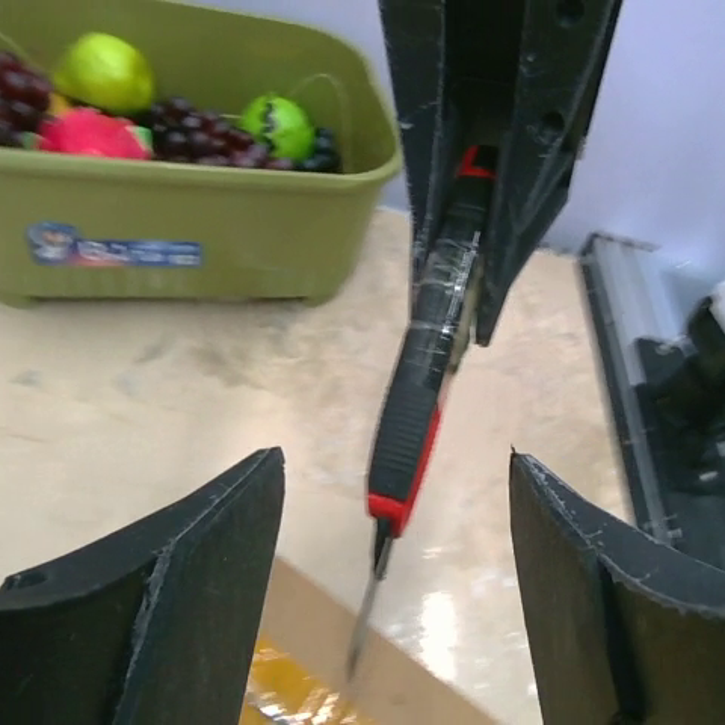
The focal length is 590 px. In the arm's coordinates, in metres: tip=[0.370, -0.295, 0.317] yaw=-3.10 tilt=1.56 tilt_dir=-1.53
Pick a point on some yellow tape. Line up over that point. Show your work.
Yellow tape: at (281, 687)
Going straight down, the gripper lands at: (366, 539)
Gap right in the picture ≈ -0.018 m
Gap up in the picture ≈ -0.017 m
Picture right, in the arm's axes = (cos(yaw), sin(yaw)) = (cos(-3.10), sin(-3.10)) = (-0.999, -0.042)
Picture up, in the arm's axes = (-sin(yaw), cos(yaw)) = (0.042, -0.999)
Move = gap right · picture right + gap up · picture up = -0.018 · (-0.999, -0.042) + (-0.017) · (0.042, -0.999) = (0.017, 0.018) m
New position = tip + move = (0.370, -0.295) + (0.017, 0.018) = (0.387, -0.277) m
Distance to move = √(0.017² + 0.018²) = 0.025 m
Lined up to begin with (within 0.02 m)? 0.025 ≥ 0.02, so no
